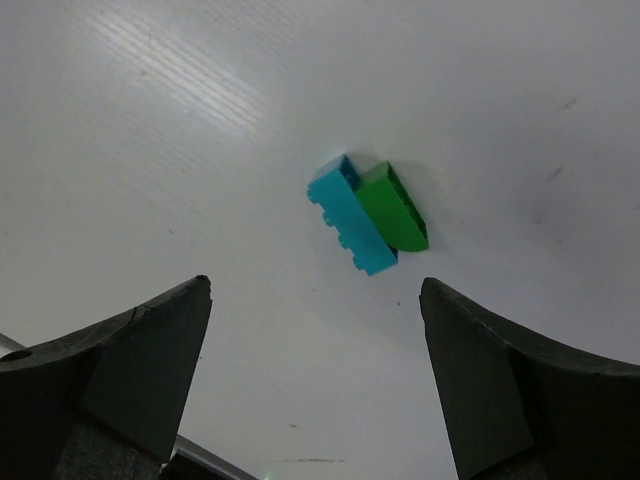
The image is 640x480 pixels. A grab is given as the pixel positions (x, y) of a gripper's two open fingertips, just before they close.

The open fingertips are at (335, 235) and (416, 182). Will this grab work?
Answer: Yes

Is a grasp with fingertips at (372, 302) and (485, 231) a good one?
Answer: No

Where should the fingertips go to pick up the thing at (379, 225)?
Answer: [[322, 228], [418, 175]]

